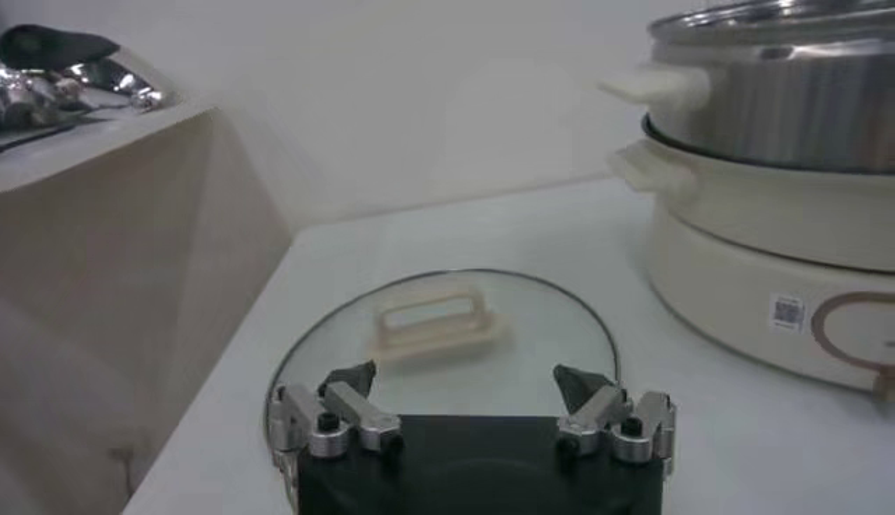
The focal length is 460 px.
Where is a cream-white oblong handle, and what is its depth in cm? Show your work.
Location: (657, 84)
Opposite edges: (606, 79), (711, 90)
Size in the image = √((711 − 606)² + (90 − 79)²) = 106 px
Actual size ≈ 7.1 cm
Distance from the camera = focal length × actual size ÷ size in the image = 460 × 7.1 ÷ 106 = 30.8 cm
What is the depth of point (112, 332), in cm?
81.9
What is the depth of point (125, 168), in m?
0.683
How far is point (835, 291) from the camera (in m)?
0.268
